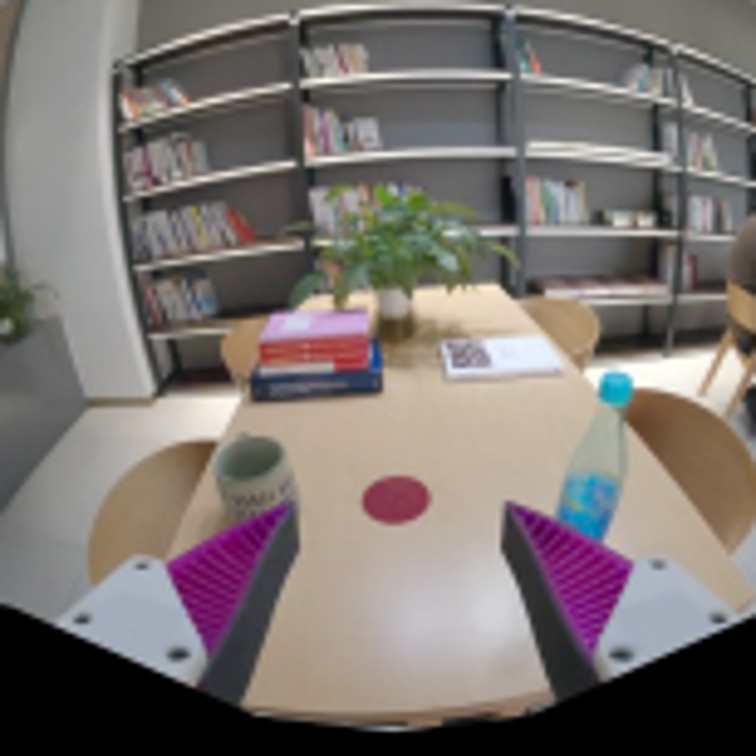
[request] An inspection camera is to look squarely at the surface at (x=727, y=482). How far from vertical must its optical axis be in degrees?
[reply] 69°.
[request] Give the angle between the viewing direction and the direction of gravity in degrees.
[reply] 63°.
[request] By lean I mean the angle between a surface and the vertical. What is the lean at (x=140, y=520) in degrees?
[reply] 27°.
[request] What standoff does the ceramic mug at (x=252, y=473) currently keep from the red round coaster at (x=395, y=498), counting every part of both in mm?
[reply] 86 mm.
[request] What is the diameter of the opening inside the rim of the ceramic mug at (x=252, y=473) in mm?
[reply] 90 mm.
